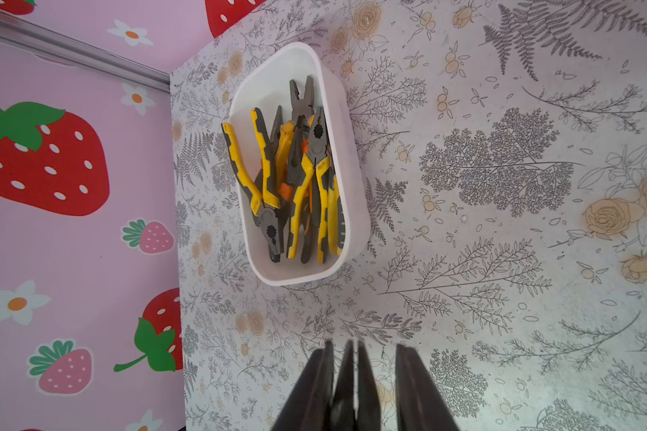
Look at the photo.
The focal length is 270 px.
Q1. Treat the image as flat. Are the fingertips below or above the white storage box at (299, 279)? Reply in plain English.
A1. The fingertips appear below the white storage box at (299, 279) in the image.

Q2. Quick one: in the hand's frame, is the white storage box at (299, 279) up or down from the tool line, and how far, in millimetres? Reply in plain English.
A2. The up/down move of the end effector in its own frame that lines it up with the white storage box at (299, 279) is 111 millimetres down.

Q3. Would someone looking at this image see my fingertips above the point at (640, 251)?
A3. No.

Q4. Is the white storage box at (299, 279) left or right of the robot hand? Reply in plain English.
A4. With respect to the fingers, the white storage box at (299, 279) is located on the left.

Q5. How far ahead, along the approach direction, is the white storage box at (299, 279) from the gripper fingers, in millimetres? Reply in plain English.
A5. In the pointing direction, the distance still to close between the jaws and the white storage box at (299, 279) is 176 millimetres.

